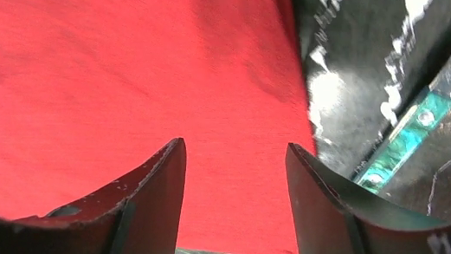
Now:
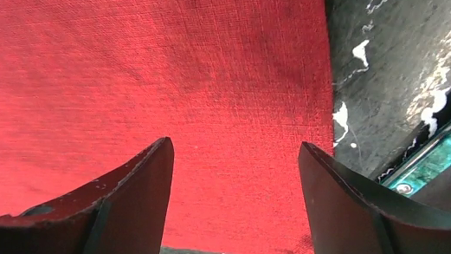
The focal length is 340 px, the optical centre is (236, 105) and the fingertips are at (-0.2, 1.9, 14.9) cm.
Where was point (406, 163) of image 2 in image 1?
[374, 155]
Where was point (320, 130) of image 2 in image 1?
[301, 131]
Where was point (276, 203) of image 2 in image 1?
[271, 204]
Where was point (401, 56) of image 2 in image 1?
[353, 59]
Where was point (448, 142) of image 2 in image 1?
[403, 132]
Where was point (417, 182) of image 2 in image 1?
[385, 171]
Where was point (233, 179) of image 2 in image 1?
[233, 183]
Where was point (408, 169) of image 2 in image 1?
[375, 160]
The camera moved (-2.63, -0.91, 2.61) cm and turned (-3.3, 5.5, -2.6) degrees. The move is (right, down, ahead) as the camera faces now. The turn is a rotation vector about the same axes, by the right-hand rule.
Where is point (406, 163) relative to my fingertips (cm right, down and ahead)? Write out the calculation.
Match in image 1: (374, 155)
Lens distortion: small
Without the rotation = (374, 155) rotated by (3.3, -5.5, 2.6) degrees = (335, 139)
Shift in x = 335 − 406 = -71 px
Pixels from centre = 335 − 236 = 99 px
Depth = (focal length × move right − pixels from centre × move ahead) / shift = (340 × (-2.63) − 99 × 2.61) / (-71) = (-894.2 − 258.39) / (-71) = -1152.59 / (-71) = 16.2 cm
Right of the camera = (x − centre x) × depth / focal length = (406 − 236) × 16.2 / 340 = 8.1 cm
Down from the camera = (y − centre y) × depth / focal length = (163 − 105) × 16.2 / 340 = 2.8 cm
Offset = (right, down, depth) − fingertips = (8.1, 2.8, 16.2) − (-0.2, 1.9, 14.9) = (8.3, 0.9, 1.3) cm
Would the fingertips close on that exact spot? no
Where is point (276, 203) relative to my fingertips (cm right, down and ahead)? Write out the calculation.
Match in image 1: (271, 204)
Lens distortion: small
Without the rotation = (271, 204) rotated by (3.3, -5.5, 2.6) degrees = (234, 183)
Shift in x = 234 − 276 = -42 px
Pixels from centre = 234 − 236 = -2 px
Depth = (focal length × move right − pixels from centre × move ahead) / shift = (340 × (-2.63) − (-2) × 2.61) / (-42) = (-894.2 − (-5.22)) / (-42) = -888.98 / (-42) = 21.2 cm
Right of the camera = (x − centre x) × depth / focal length = (276 − 236) × 21.2 / 340 = 2.5 cm
Down from the camera = (y − centre y) × depth / focal length = (203 − 105) × 21.2 / 340 = 6.1 cm
Offset = (right, down, depth) − fingertips = (2.5, 6.1, 21.2) − (-0.2, 1.9, 14.9) = (2.7, 4.2, 6.3) cm
Would the fingertips close on that exact spot? no
